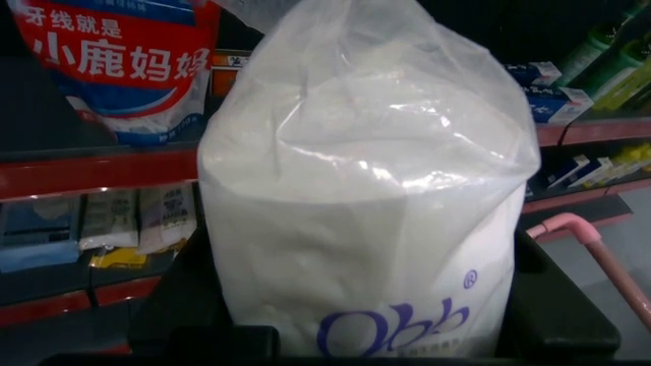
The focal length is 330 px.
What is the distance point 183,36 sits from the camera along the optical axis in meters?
0.282

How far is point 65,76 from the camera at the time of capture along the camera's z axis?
0.299 meters

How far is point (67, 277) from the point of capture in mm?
647

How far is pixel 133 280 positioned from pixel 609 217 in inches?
83.10

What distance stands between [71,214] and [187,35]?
0.568 m

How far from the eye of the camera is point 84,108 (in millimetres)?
342

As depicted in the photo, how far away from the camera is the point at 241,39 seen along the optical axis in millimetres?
413

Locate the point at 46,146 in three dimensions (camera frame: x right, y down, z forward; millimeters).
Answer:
(-273, -37, 334)

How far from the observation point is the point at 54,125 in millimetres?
349

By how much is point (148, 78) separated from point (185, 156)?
0.095m

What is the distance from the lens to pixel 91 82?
298mm

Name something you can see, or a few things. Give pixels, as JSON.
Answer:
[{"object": "white tissue pack", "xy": [367, 174]}]

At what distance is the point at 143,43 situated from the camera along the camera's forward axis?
282 mm

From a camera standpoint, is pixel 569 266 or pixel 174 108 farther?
pixel 569 266

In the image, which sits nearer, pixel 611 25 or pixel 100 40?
pixel 100 40

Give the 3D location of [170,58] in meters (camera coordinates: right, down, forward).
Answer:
(-0.132, -0.110, 0.294)

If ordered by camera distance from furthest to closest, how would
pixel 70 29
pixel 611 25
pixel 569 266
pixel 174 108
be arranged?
pixel 569 266 > pixel 611 25 > pixel 174 108 > pixel 70 29

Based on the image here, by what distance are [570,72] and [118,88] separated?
2.430 feet
